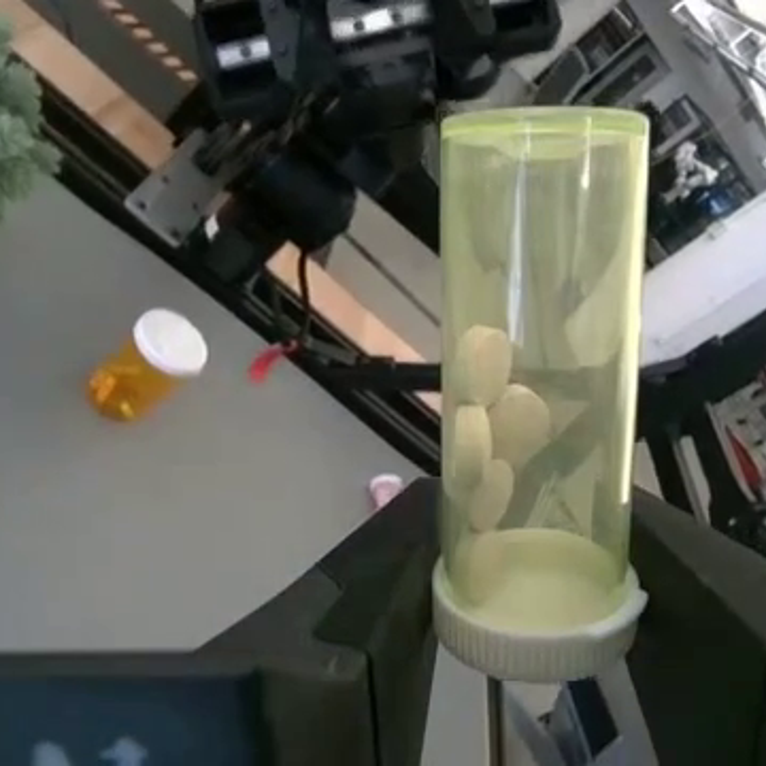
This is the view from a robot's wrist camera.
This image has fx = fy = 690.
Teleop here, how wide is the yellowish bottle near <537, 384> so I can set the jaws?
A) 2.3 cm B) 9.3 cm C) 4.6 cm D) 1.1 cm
A
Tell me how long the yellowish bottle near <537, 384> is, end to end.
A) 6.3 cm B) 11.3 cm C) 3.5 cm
A
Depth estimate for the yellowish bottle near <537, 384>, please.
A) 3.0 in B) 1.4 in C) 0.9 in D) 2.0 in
A
